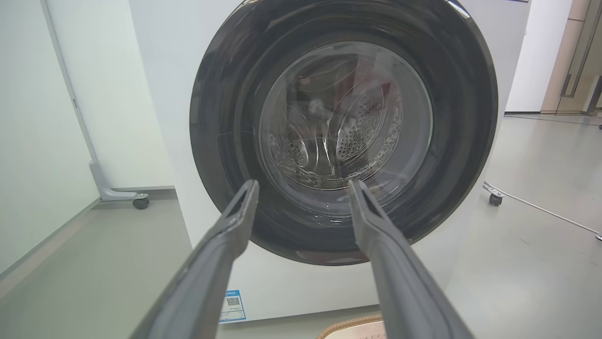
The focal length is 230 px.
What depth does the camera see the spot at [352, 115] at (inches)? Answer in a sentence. Relative to the camera, the spot at [352, 115] sits at a depth of 16.2 inches.
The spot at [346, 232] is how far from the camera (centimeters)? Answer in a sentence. From where the picture was taken, the spot at [346, 232] is about 43.0 centimeters away.
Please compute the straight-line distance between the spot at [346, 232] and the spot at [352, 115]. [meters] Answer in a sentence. Measured in 3D, the distance from the spot at [346, 232] to the spot at [352, 115] is 0.215 meters.
